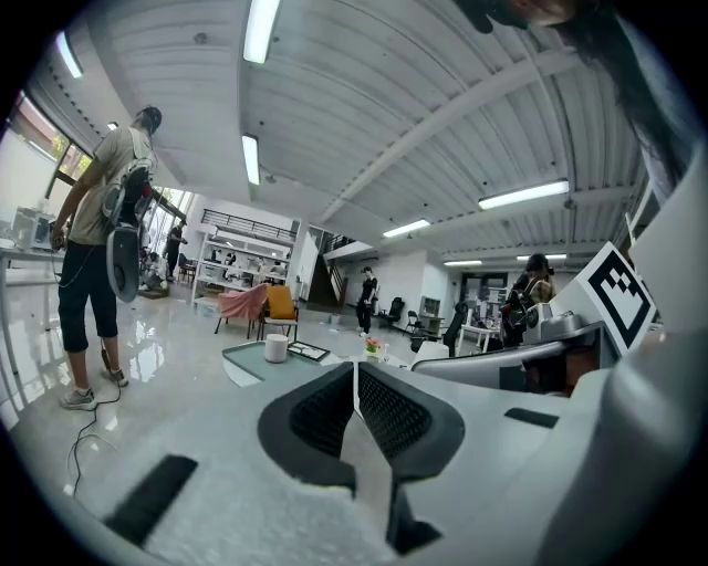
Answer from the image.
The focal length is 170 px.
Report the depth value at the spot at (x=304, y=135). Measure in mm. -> 1755 mm
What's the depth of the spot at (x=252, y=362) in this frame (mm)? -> 520 mm
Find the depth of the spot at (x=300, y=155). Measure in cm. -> 215.6 cm
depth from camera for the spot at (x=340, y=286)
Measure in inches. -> 245.8 in
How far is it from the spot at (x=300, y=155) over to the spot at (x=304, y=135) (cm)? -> 43.8 cm
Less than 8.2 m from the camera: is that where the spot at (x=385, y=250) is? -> yes
